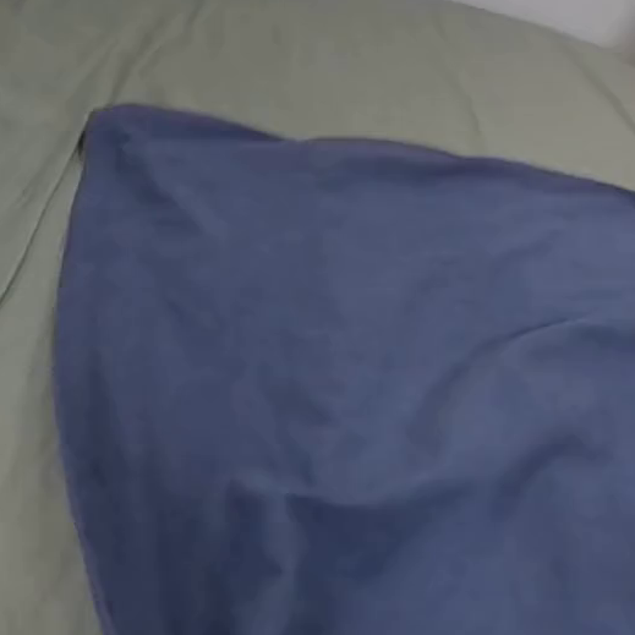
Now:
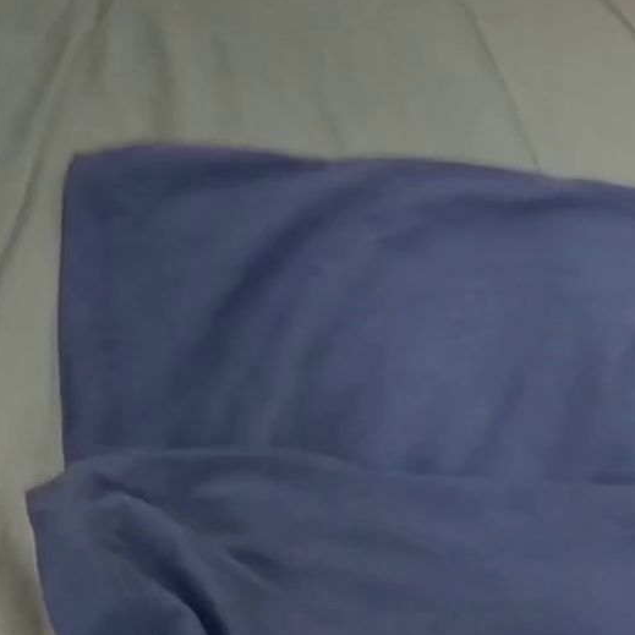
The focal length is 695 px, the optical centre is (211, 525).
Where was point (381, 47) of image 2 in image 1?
[380, 132]
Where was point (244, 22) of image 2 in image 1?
[252, 104]
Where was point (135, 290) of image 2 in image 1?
[114, 345]
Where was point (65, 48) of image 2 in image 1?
[81, 118]
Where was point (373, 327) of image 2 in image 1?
[334, 390]
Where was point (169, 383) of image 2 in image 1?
[135, 431]
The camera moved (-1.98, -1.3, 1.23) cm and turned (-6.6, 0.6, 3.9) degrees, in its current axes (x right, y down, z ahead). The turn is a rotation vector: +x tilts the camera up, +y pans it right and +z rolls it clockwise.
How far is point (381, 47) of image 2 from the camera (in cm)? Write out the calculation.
In image 1: (380, 132)
Lens distortion: too large to triangulate
Estimated depth ≈ 39.2 cm
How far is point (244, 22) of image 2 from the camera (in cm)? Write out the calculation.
In image 1: (252, 104)
Lens distortion: too large to triangulate
Estimated depth ≈ 39.2 cm
